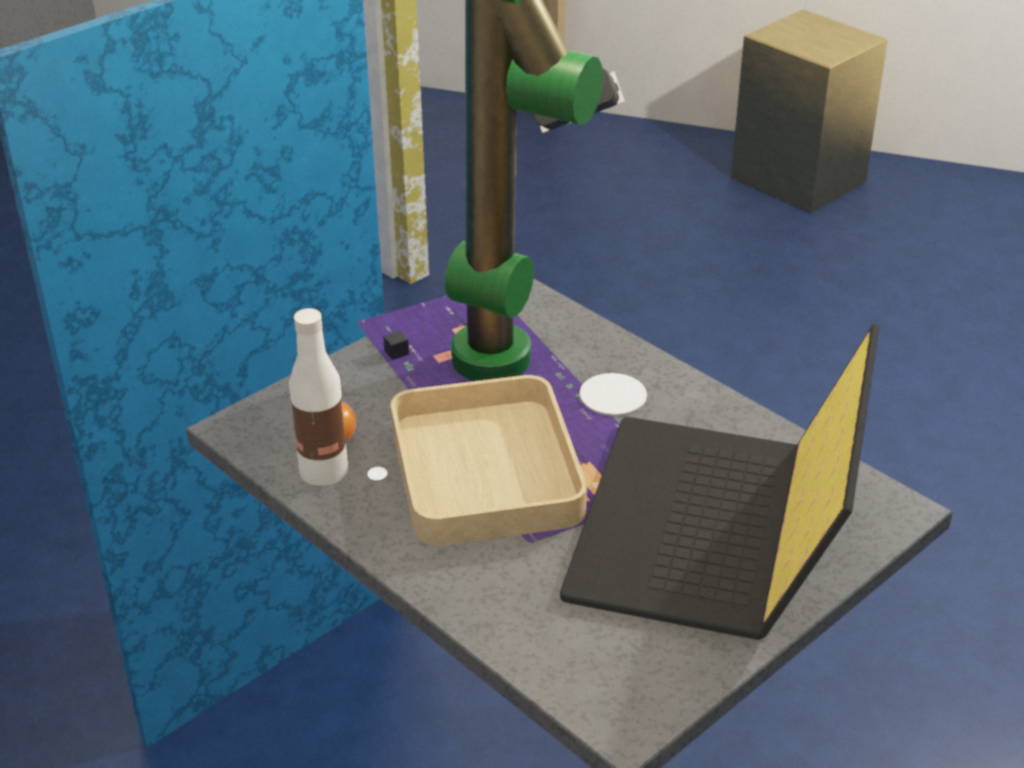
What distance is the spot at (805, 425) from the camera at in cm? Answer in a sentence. That's 338 centimetres.
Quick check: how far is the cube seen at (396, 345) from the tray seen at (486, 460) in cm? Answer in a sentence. The distance is about 26 centimetres.
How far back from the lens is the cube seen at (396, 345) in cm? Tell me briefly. Maybe 204 centimetres.
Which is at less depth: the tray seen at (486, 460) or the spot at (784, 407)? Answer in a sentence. The tray seen at (486, 460) is closer.
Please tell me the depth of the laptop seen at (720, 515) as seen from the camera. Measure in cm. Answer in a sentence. The depth is 178 centimetres.
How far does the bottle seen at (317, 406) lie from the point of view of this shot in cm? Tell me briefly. Roughly 177 centimetres.
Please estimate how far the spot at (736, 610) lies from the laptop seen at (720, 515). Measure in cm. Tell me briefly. Approximately 16 centimetres.
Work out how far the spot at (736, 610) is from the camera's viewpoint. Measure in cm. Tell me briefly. Estimated at 165 centimetres.
